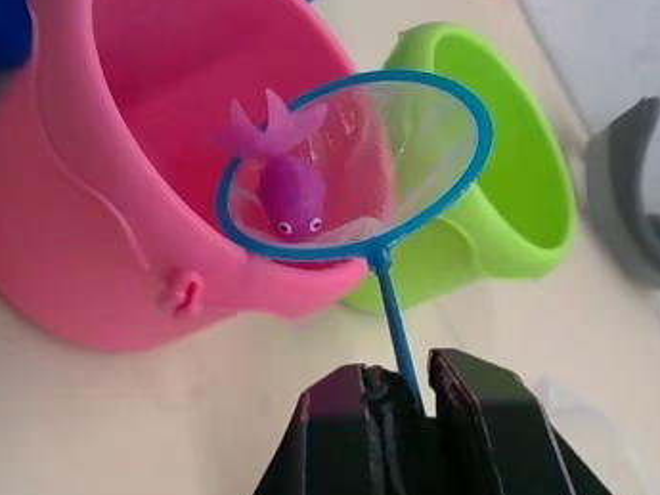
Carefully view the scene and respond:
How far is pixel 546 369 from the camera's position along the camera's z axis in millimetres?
465

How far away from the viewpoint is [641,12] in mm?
689

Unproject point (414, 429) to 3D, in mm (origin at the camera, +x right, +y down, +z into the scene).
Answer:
(9, 19, 75)

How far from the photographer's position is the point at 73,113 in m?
0.186

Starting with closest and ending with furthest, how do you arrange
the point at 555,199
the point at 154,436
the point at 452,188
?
the point at 452,188, the point at 154,436, the point at 555,199

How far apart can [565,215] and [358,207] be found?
0.170 m

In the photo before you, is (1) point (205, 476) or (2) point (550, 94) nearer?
(1) point (205, 476)

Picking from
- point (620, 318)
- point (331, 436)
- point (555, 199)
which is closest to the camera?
point (331, 436)

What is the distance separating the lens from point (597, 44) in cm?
71.7

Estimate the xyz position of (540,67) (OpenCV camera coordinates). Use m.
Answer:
(0.188, -0.160, 0.679)

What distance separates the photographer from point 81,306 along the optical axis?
0.737ft

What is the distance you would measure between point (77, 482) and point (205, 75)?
0.450 ft

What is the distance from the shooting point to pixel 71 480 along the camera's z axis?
8.80 inches

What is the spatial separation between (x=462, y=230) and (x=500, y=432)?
0.237 m

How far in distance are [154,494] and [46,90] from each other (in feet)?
0.426

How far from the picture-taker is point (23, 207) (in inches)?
8.35

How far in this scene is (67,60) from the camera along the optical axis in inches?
7.16

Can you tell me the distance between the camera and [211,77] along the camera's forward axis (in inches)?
10.12

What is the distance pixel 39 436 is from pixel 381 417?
0.585 feet

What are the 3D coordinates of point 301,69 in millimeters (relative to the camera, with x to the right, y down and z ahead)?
(-9, -57, 250)

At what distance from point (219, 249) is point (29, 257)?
2.65 inches

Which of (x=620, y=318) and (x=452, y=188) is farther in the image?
(x=620, y=318)

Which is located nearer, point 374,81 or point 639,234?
point 374,81
